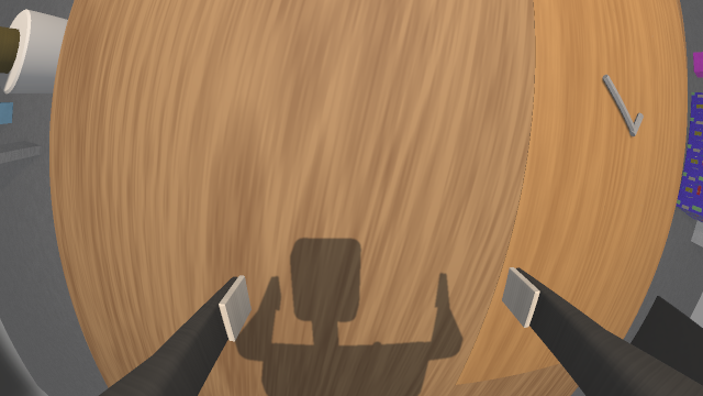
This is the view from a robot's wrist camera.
Give the depth of the hex key @ (622, 108) relative to the camera.
=> The camera is 13.7 cm from the hex key @ (622, 108).
Give the depth of the spot at pixel (42, 229) relative to the camera.
=> The camera is 92.8 cm from the spot at pixel (42, 229).
Give the depth of the spot at pixel (79, 256) relative to the camera.
=> The camera is 16.7 cm from the spot at pixel (79, 256).
